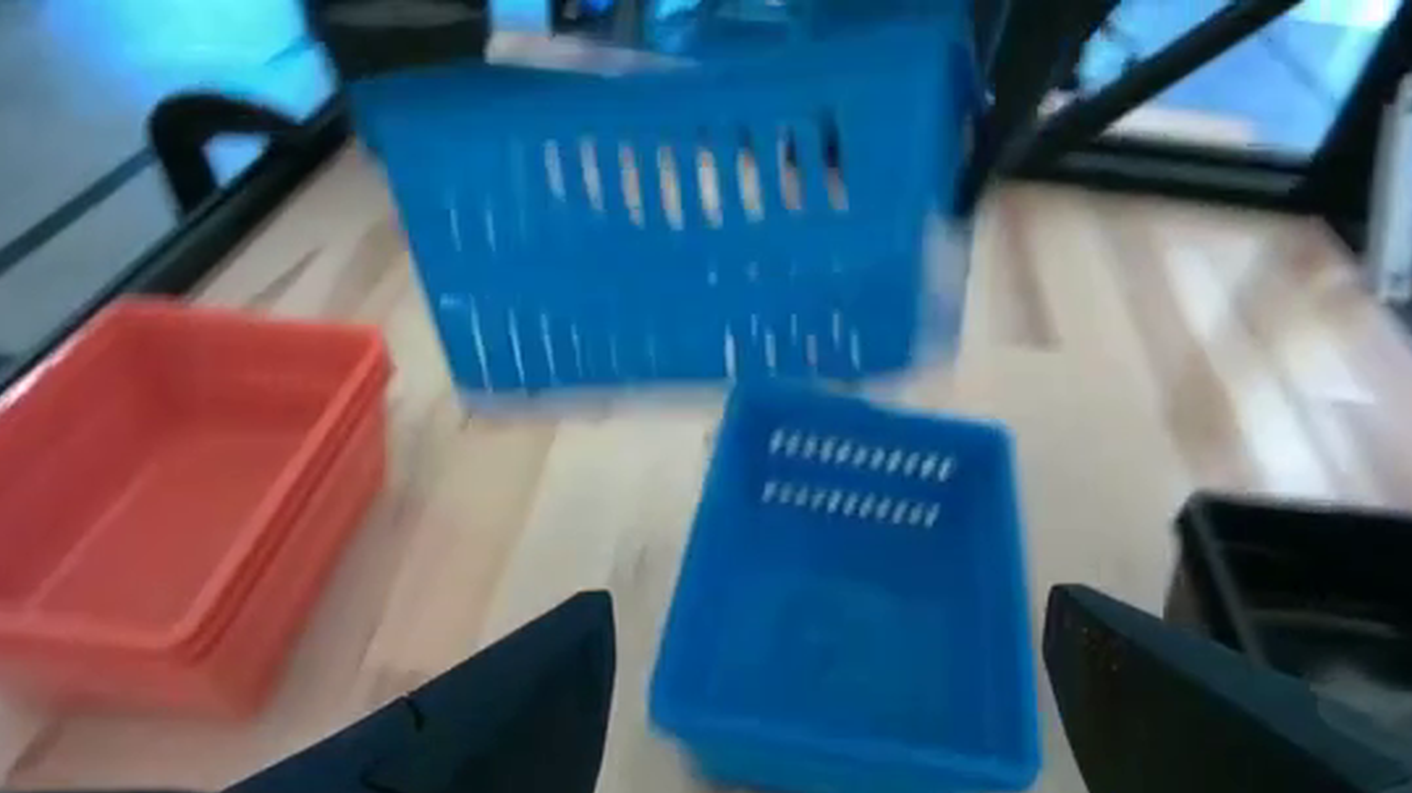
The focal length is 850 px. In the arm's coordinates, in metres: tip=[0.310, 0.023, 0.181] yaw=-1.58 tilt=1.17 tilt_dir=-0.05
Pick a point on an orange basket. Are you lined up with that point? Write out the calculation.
Orange basket: pixel (134, 511)
Spot straight below the gripper: below the picture
Error right in the picture ~ -0.248 m
Error up in the picture ~ 0.174 m
Picture right, in the arm's axes = (cos(yaw), sin(yaw)) = (cos(-1.58), sin(-1.58)) = (-0.009, -1.000)
Picture up, in the arm's axes = (-sin(yaw), cos(yaw)) = (1.000, -0.009)
Move = error right * picture right + error up * picture up = -0.248 * (-0.009, -1.000) + 0.174 * (1.000, -0.009) = (0.176, 0.246) m
Target = tip + move = (0.310, 0.023) + (0.176, 0.246) = (0.486, 0.269) m
Distance to move = sqrt(0.176**2 + 0.246**2) = 0.302 m
Lined up (within 0.02 m)? 0.302 >= 0.02, so no
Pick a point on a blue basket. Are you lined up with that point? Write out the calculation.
Blue basket: pixel (844, 663)
Spot straight below the gripper: below the picture
Error right in the picture ~ 0.041 m
Error up in the picture ~ 0.125 m
Picture right, in the arm's axes = (cos(yaw), sin(yaw)) = (cos(-1.58), sin(-1.58)) = (-0.009, -1.000)
Picture up, in the arm's axes = (-sin(yaw), cos(yaw)) = (1.000, -0.009)
Move = error right * picture right + error up * picture up = 0.041 * (-0.009, -1.000) + 0.125 * (1.000, -0.009) = (0.125, -0.042) m
Target = tip + move = (0.310, 0.023) + (0.125, -0.042) = (0.435, -0.019) m
Distance to move = sqrt(0.125**2 + (-0.042)**2) = 0.132 m
Lined up (within 0.02 m)? 0.132 >= 0.02, so no
